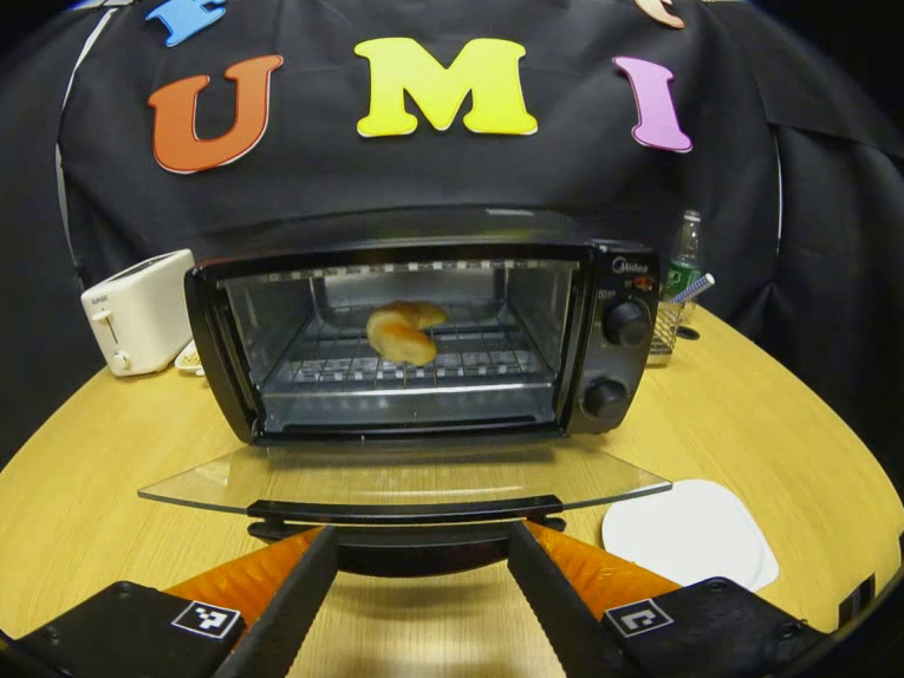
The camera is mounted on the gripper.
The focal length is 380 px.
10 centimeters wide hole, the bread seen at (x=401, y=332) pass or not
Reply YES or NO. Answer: YES
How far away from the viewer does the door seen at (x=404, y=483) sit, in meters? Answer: 0.288 meters
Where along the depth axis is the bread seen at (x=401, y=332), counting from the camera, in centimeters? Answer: 32.2 centimeters
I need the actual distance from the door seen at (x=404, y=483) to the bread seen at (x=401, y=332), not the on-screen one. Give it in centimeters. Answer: 14.4 centimeters
